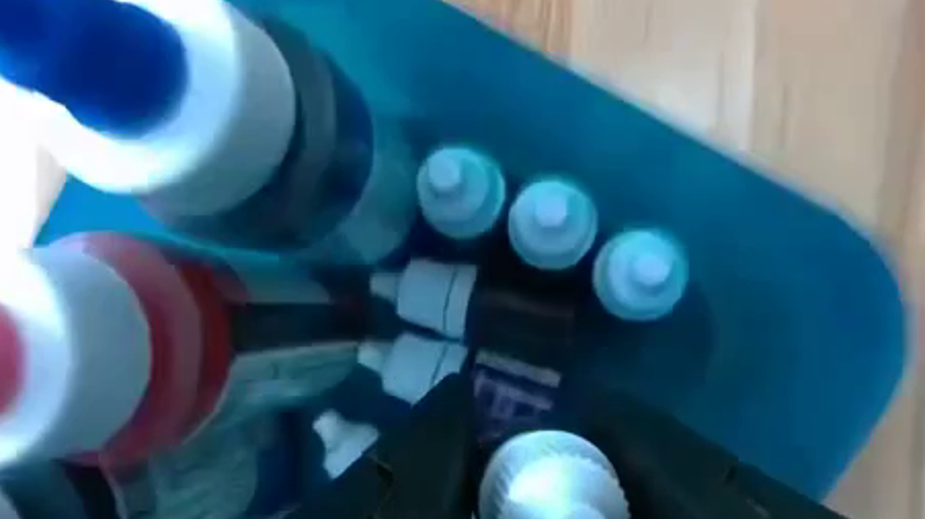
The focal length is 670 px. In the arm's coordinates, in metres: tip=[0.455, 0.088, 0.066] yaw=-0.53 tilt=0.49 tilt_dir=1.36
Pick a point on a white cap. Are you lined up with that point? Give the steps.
White cap: at (542, 472)
Spot straight below the gripper: (541, 411)
Gap right in the image ~ 0.003 m
Gap up in the image ~ -0.004 m
Image right, in the arm's axes = (cos(yaw), sin(yaw)) = (cos(-0.53), sin(-0.53)) = (0.863, -0.506)
Image up, in the arm's axes = (-sin(yaw), cos(yaw)) = (0.506, 0.863)
Move = gap right * image right + gap up * image up = 0.003 * (0.863, -0.506) + (-0.004) * (0.506, 0.863) = (0.001, -0.005) m
New position = tip + move = (0.455, 0.088) + (0.001, -0.005) = (0.456, 0.083) m
Length of the move = sqrt(0.001**2 + (-0.005)**2) = 0.005 m
Lined up (within 0.02 m)? 0.005 < 0.02, so yes
